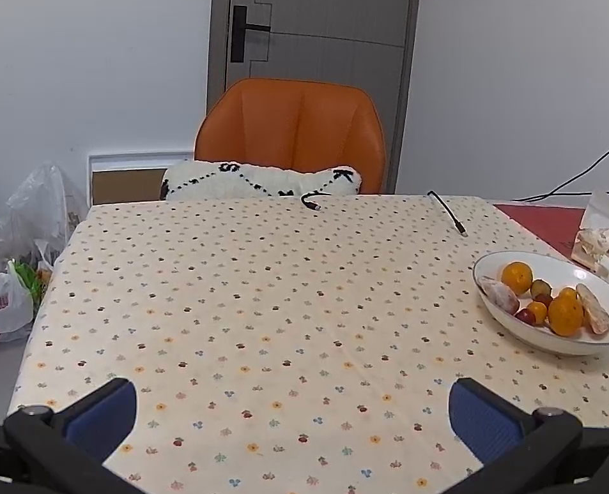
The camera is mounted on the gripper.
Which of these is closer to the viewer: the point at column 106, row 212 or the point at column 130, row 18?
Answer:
the point at column 106, row 212
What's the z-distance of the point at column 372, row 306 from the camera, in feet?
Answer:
approx. 1.6 ft
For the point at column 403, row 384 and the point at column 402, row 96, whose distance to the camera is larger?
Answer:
the point at column 402, row 96
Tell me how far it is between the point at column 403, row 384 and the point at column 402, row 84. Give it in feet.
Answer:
approx. 6.2 ft
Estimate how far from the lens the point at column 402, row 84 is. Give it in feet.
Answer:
approx. 6.7 ft
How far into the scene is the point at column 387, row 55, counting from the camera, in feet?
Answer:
approx. 6.4 ft
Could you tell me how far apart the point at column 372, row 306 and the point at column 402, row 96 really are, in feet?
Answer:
approx. 5.8 ft
